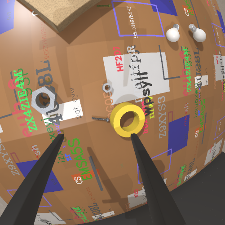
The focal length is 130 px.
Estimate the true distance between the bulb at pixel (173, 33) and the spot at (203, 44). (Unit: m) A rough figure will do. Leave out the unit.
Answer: 0.13
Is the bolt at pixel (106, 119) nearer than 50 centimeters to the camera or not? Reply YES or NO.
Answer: YES
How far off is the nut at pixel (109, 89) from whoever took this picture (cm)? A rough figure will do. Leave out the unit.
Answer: 18
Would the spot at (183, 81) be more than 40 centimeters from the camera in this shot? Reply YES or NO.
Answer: NO
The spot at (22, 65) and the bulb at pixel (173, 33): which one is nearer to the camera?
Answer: spot at (22, 65)
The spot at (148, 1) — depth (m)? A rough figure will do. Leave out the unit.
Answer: 0.16
